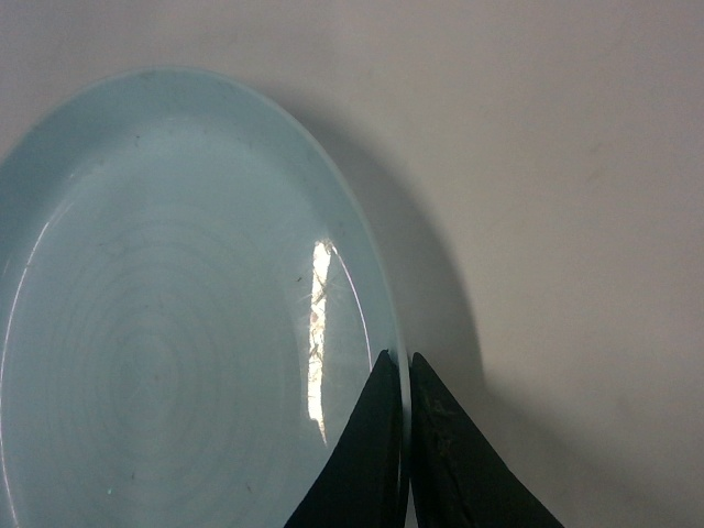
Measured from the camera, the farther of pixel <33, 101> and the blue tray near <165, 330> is pixel <33, 101>.
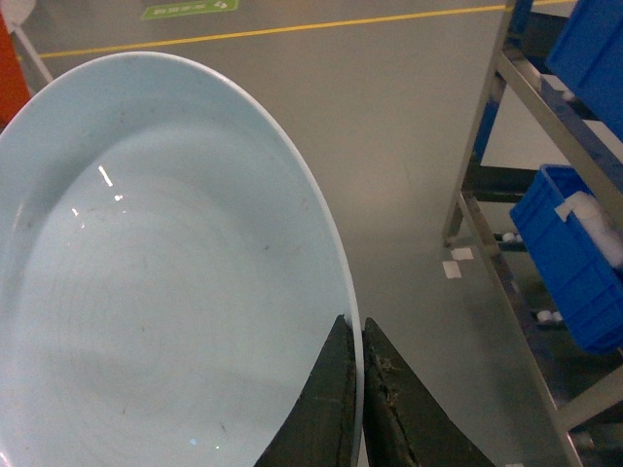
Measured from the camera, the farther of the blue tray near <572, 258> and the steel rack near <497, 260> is the steel rack.
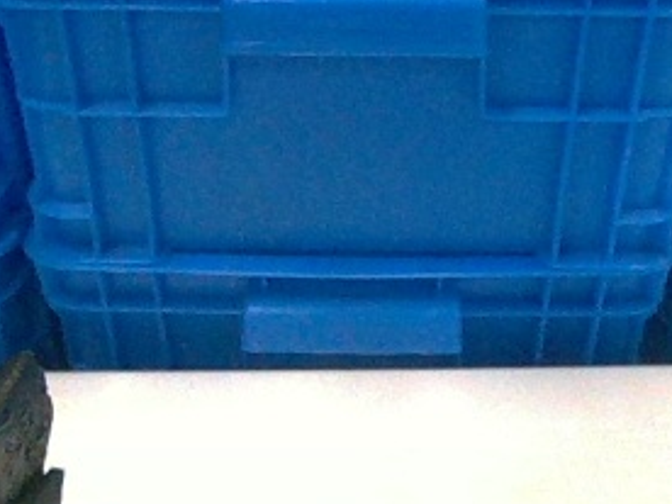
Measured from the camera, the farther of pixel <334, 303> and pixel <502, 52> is pixel <334, 303>.
